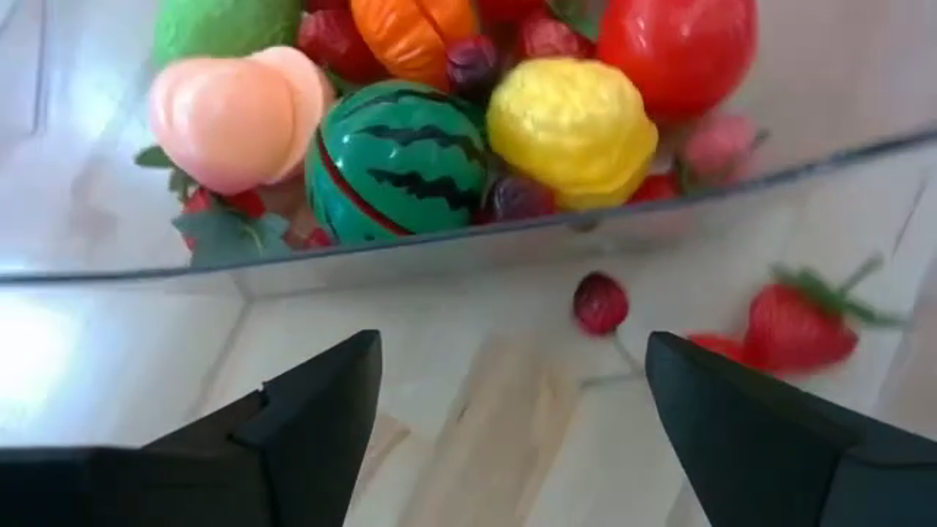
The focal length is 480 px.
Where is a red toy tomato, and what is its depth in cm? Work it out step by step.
Position in the image: (678, 43)
Endpoints: (605, 61), (750, 61)
Size in pixels = 750 - 605 = 145 px
Physical size: about 4.7 cm
Distance from the camera = focal length * physical size / size in pixels = 480 * 4.7 / 145 = 15.6 cm
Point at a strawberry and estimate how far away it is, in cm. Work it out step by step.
Position in the image: (801, 338)
Endpoints: (815, 274), (825, 364)
Size in pixels = sqrt((825 - 815)^2 + (364 - 274)^2) = 91 px
Physical size: about 2.9 cm
Distance from the camera = focal length * physical size / size in pixels = 480 * 2.9 / 91 = 15.3 cm
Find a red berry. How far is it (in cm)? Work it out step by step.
Position in the image: (600, 299)
Endpoints: (578, 285), (618, 324)
Size in pixels = sqrt((618 - 578)^2 + (324 - 285)^2) = 56 px
Physical size: about 2.0 cm
Distance from the camera = focal length * physical size / size in pixels = 480 * 2.0 / 56 = 17.1 cm
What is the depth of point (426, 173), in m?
0.147
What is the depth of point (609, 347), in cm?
18.0
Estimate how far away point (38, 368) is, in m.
0.218
